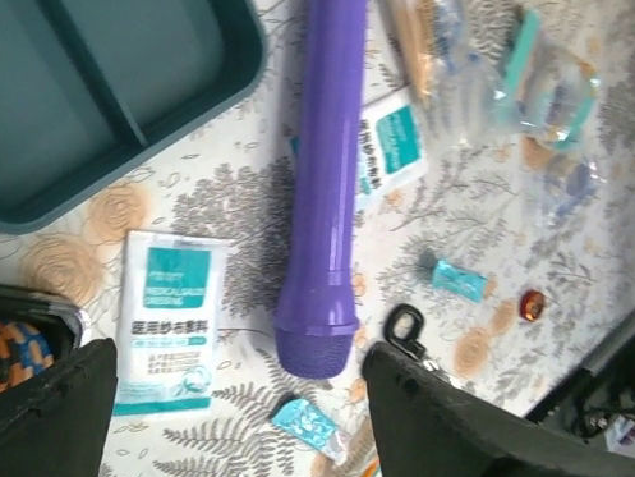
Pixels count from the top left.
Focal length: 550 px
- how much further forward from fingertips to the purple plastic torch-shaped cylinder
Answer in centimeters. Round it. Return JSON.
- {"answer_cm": 9}
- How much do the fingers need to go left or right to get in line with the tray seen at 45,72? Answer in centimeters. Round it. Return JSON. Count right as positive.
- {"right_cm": -9}
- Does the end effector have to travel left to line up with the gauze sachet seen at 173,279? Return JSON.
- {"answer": true}
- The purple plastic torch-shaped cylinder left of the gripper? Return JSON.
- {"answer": false}
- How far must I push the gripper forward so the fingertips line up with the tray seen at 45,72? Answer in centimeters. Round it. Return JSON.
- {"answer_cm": 14}
